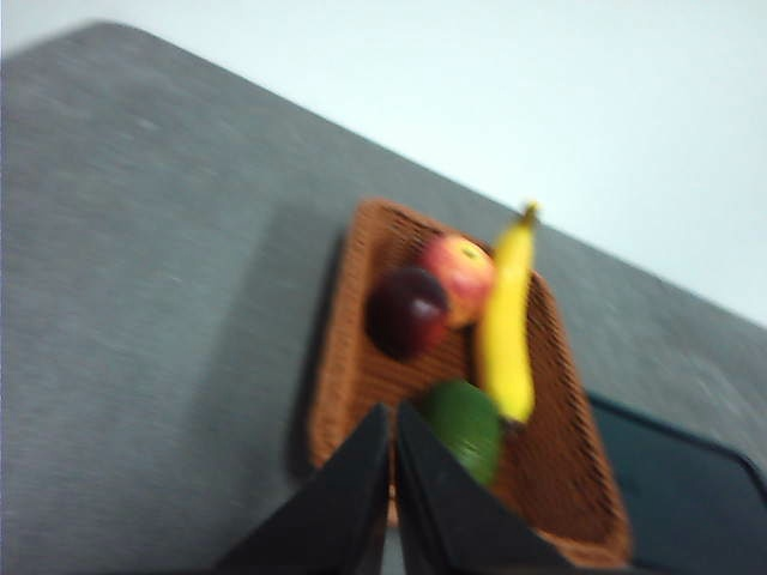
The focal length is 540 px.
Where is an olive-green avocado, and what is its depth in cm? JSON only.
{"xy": [465, 425], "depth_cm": 31.5}
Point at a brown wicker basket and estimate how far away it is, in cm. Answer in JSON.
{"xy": [563, 478], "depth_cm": 35.3}
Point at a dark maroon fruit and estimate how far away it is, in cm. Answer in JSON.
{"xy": [405, 310], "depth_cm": 37.5}
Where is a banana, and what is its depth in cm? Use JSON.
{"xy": [508, 321], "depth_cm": 43.3}
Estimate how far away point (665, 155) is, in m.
0.73
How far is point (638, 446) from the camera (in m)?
0.49
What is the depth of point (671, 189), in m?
0.76
